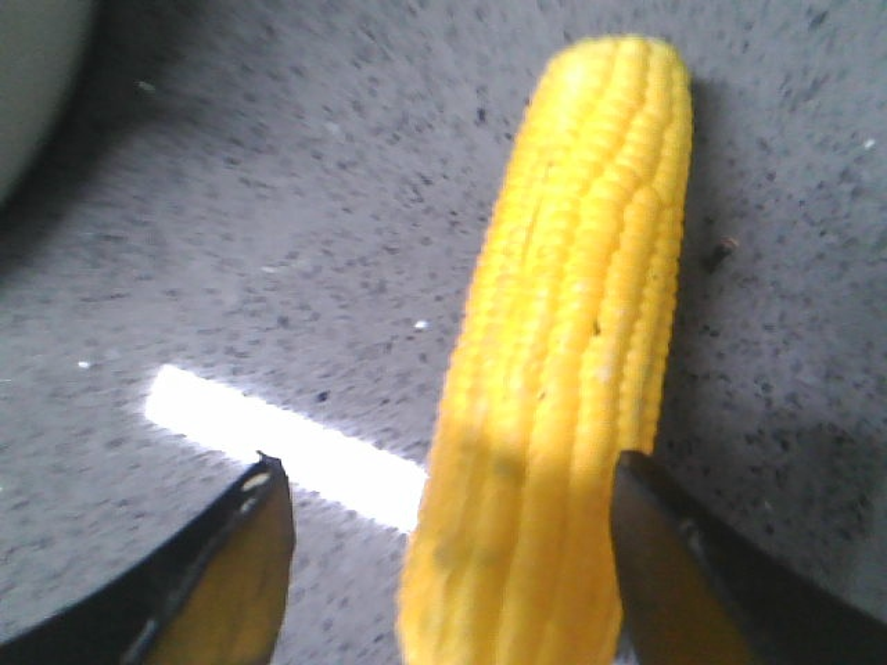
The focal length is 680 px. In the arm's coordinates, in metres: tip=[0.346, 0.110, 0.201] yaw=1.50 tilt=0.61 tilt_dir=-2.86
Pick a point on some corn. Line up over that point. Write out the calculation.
Corn: pixel (567, 362)
Where the gripper would land: (487, 493)
Error right in the image ≈ 0.019 m
Error up in the image ≈ 0.027 m
Image right, in the arm's axes = (cos(yaw), sin(yaw)) = (cos(1.50), sin(1.50)) = (0.071, 0.997)
Image up, in the arm's axes = (-sin(yaw), cos(yaw)) = (-0.997, 0.071)
Move = error right × image right + error up × image up = 0.019 × (0.071, 0.997) + 0.027 × (-0.997, 0.071) = (-0.026, 0.021) m
New position = tip + move = (0.346, 0.110) + (-0.026, 0.021) = (0.320, 0.131) m
Length of the move = √((-0.026)² + 0.021²) = 0.033 m
Lined up before the move (within 0.02 m)? 0.033 ≥ 0.02, so no
